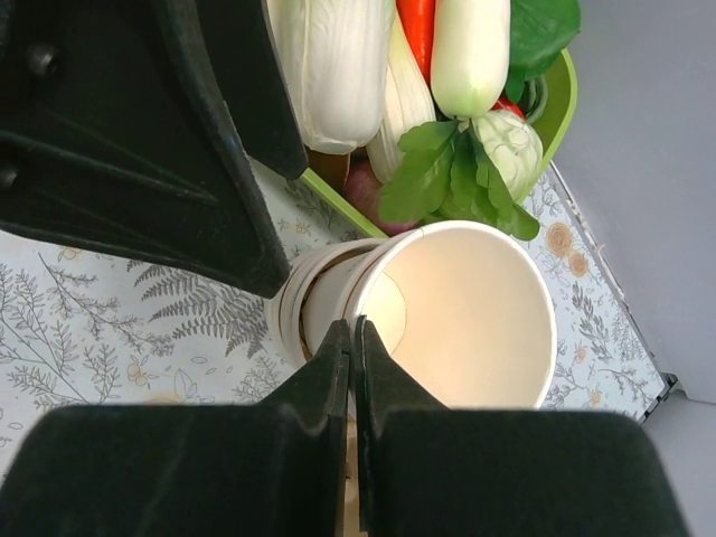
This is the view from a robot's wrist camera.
How distant is the spot at pixel (263, 40) from the top cup at pixel (470, 308)? No need to be exact.
Answer: 14 cm.
Determine the additional camera distance of the spot at pixel (671, 26) over the spot at pixel (39, 44). No need to be exact.
Answer: 27 cm.
At what distance from the camera does the top cup at pixel (470, 308) appear? No need to be exact.
Answer: 19 cm.
